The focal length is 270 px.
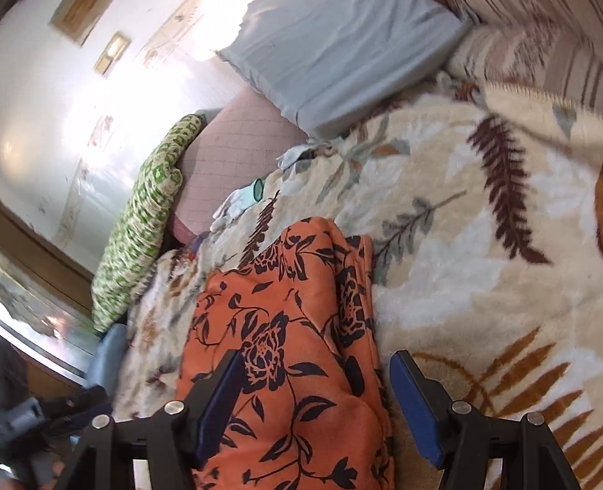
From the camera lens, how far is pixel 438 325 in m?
0.15

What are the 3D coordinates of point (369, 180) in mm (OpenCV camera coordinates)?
(86, -84, 333)

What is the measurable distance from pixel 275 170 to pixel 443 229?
0.44 meters

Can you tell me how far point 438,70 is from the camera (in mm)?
339

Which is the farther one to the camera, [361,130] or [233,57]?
[233,57]

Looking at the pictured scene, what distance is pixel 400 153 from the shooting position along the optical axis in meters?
0.33

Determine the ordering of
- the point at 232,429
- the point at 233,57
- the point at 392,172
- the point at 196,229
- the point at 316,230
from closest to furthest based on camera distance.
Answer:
the point at 232,429, the point at 316,230, the point at 392,172, the point at 233,57, the point at 196,229

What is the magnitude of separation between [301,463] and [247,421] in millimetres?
54

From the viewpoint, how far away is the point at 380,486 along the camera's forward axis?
0.09 metres

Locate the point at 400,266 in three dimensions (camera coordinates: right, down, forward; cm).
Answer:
(8.8, 1.8, 23.1)

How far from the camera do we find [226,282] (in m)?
0.33

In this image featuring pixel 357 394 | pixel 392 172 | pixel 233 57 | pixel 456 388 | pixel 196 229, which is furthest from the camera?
pixel 196 229

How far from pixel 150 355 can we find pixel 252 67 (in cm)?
63.8

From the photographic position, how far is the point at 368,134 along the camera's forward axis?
0.40 m

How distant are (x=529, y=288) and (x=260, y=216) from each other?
0.46 meters

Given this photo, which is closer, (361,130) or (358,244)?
(358,244)

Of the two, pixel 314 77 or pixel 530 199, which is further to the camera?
pixel 314 77

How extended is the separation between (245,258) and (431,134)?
1.135 feet

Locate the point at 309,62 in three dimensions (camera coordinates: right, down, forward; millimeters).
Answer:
(9, -310, 383)

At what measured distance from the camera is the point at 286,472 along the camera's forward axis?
0.428 ft

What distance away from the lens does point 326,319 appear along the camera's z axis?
0.586 feet

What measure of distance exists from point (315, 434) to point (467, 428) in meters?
0.11

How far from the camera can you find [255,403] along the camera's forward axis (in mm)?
173
